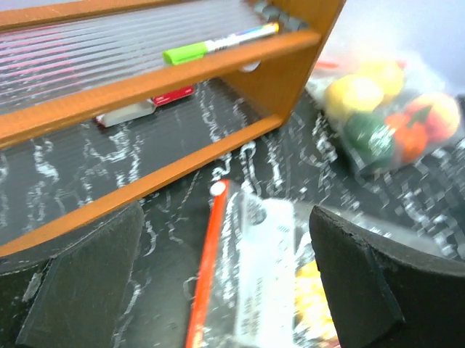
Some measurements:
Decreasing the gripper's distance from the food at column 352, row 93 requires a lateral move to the right.
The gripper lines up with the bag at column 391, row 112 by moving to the right.
